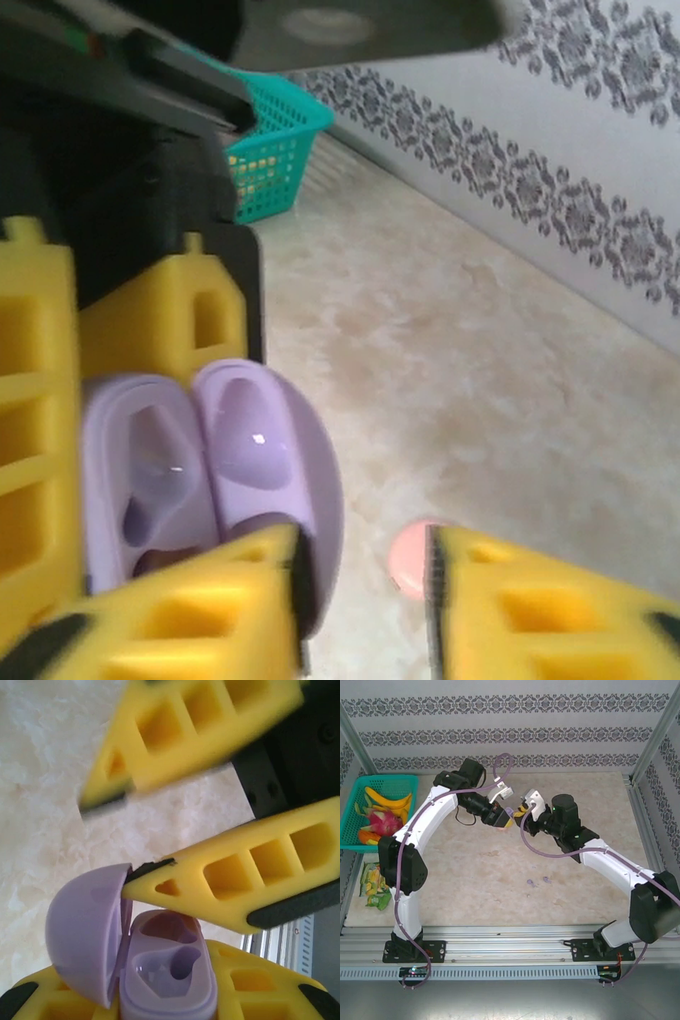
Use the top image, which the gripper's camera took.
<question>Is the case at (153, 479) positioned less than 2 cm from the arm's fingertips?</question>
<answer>nope</answer>
